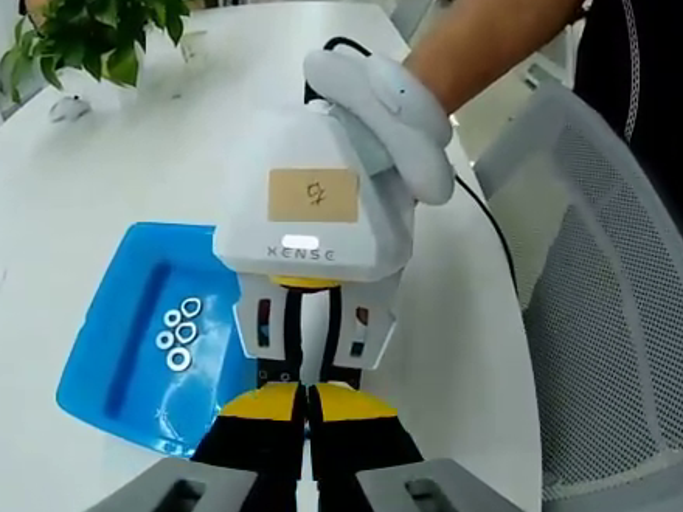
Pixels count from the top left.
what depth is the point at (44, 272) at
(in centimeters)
25.1

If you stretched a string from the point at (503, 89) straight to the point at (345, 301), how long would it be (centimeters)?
319.5

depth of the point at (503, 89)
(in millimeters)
2495

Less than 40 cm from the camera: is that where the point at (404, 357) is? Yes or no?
Yes.

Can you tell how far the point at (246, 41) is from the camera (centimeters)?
73.2

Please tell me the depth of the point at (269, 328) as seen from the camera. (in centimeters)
16.6

